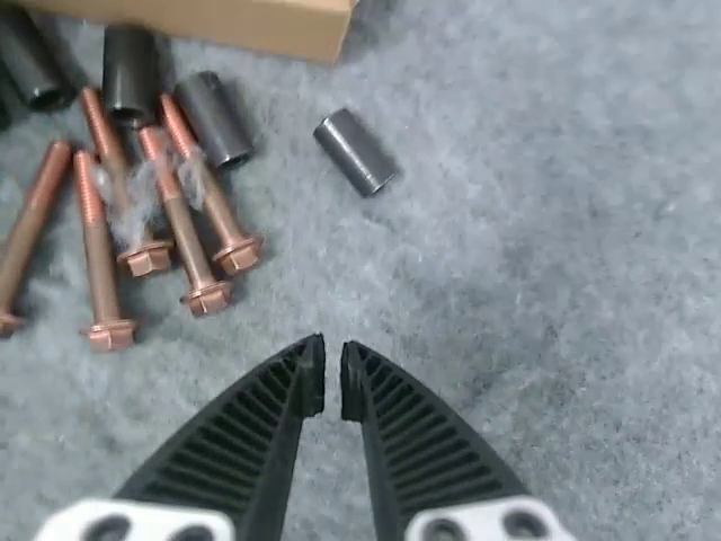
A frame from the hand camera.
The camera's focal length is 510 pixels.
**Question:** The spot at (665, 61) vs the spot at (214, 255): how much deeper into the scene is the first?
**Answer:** 6.2cm.

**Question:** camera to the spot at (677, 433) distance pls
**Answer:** 23.3cm.

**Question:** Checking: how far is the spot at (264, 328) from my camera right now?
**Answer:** 20.4cm.

